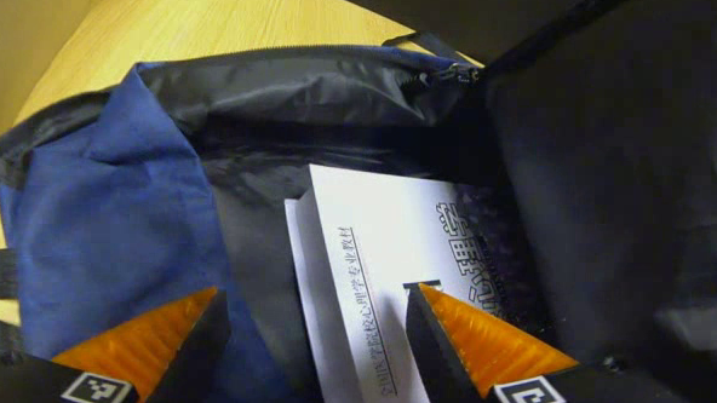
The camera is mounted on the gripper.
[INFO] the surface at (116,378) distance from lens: 74mm
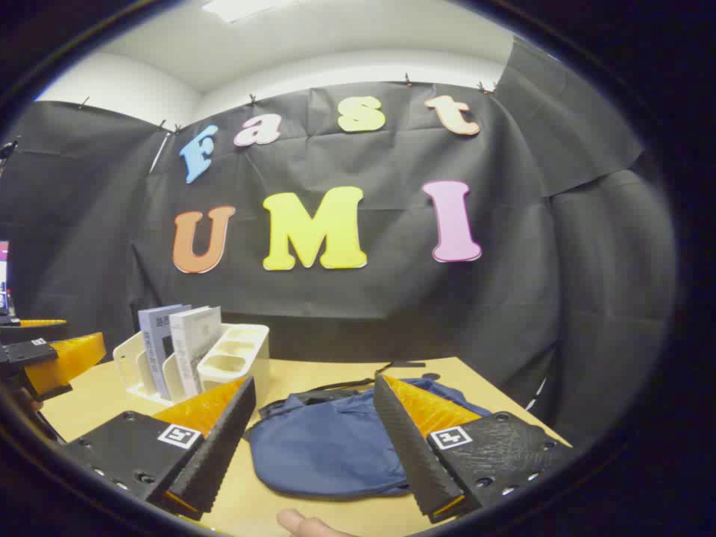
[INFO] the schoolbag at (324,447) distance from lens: 267mm
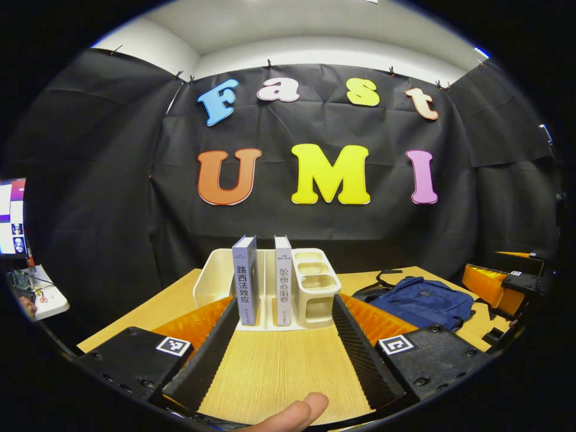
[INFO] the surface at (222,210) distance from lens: 802mm
